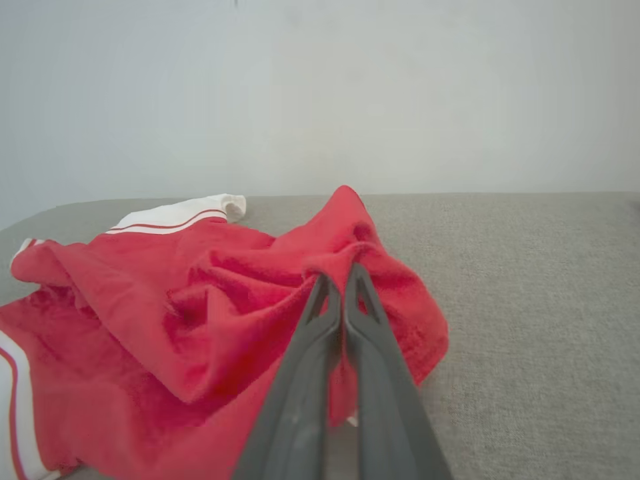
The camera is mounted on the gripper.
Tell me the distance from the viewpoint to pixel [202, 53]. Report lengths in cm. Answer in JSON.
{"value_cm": 57.8}
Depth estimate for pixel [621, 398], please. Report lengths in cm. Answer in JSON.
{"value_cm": 14.5}
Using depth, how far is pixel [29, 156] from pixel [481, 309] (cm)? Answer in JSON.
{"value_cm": 102.4}
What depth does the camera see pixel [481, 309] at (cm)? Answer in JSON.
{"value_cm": 21.3}
